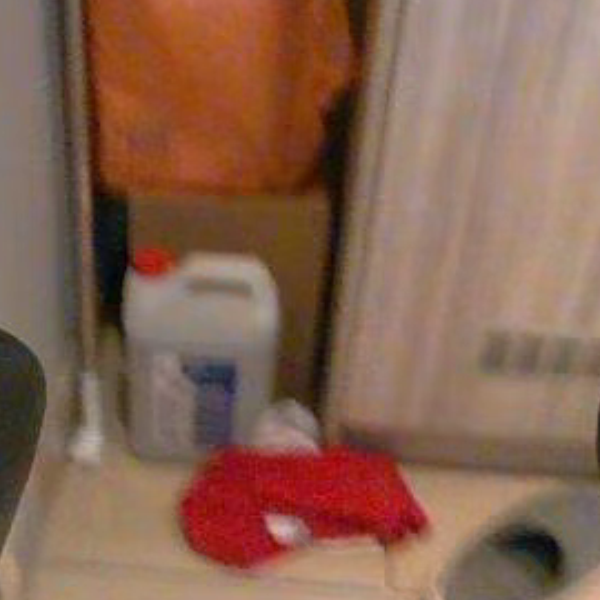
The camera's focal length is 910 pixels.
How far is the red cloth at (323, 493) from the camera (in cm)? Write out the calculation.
Actual span ≈ 25.9 cm
Edge pixels: (179, 519), (406, 479)
Apparent span = √((406 − 179)² + (519 − 479)²) = 230 px
Depth = focal length × actual span ÷ apparent span = 910 × 25.9 ÷ 230 = 102.5 cm
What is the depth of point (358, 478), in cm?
100.2
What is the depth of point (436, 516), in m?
1.012
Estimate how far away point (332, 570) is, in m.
0.949
